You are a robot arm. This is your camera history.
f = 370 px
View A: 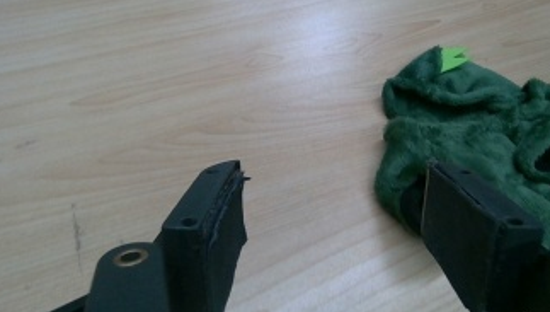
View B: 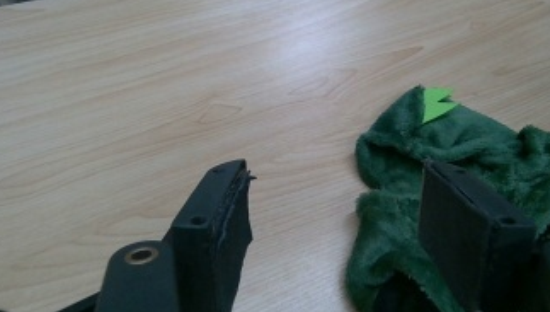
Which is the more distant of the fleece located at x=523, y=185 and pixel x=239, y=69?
pixel x=239, y=69
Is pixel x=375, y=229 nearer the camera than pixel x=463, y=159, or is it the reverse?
pixel x=375, y=229
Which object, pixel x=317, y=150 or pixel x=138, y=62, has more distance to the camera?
pixel x=138, y=62
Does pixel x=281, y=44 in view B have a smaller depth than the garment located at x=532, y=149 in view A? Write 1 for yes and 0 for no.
0
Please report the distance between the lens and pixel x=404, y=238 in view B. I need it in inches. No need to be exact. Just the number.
7
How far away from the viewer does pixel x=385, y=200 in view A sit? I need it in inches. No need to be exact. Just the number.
8
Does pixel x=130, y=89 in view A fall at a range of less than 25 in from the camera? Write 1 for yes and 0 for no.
1
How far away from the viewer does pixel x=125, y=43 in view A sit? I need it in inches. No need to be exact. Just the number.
12
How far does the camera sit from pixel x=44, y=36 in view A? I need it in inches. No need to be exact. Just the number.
12
